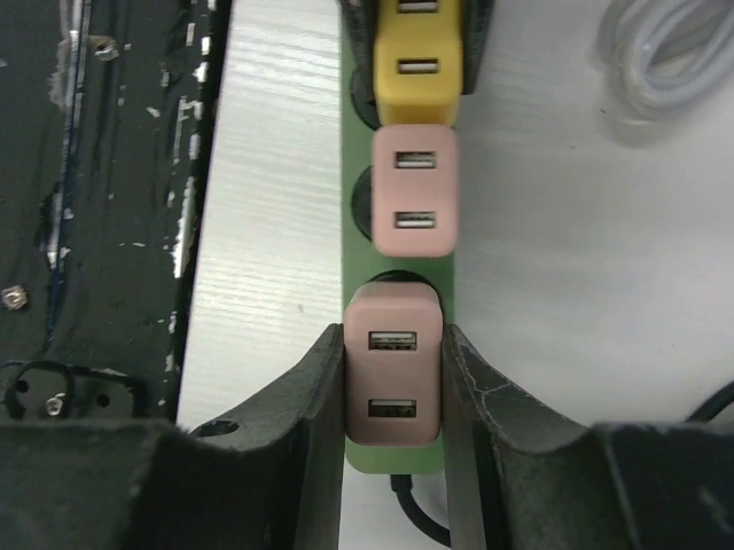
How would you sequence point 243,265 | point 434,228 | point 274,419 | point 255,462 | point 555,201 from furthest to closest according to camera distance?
1. point 243,265
2. point 555,201
3. point 434,228
4. point 274,419
5. point 255,462

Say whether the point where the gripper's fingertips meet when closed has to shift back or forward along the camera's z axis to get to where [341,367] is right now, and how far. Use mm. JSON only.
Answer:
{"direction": "back", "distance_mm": 31}

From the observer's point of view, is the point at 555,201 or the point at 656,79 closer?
the point at 656,79

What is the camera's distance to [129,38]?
0.771ft

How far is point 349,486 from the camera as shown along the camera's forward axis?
0.236 meters

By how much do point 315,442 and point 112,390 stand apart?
20.0 cm

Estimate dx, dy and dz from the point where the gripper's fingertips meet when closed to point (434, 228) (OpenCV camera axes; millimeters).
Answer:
(12, -31, -1)

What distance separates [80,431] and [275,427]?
4.1 centimetres

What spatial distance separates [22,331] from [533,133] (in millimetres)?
257

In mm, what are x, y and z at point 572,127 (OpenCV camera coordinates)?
(91, -65, 213)

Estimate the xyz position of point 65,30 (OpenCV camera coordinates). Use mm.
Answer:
(-138, -113, 236)

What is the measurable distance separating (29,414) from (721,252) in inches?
12.97

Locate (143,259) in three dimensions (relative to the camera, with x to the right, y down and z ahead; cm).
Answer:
(-10.5, -0.7, 24.1)

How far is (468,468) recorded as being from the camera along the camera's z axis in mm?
74

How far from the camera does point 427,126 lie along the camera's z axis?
147 mm

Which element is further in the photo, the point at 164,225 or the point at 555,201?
the point at 164,225

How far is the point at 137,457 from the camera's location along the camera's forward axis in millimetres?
34

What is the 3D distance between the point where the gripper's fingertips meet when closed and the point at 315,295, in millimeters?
90

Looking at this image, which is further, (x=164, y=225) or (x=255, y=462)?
(x=164, y=225)

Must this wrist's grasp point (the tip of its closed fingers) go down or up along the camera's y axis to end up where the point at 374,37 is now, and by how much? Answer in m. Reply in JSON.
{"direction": "up", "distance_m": 0.089}

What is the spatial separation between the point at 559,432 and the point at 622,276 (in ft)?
0.568

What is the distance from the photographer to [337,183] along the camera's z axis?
0.749 feet

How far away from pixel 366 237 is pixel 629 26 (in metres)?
0.130

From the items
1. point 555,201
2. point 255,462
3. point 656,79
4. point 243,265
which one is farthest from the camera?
point 243,265

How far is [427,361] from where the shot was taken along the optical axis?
0.127 meters

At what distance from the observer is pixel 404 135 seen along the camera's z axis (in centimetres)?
14.8

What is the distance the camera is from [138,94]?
0.236 meters
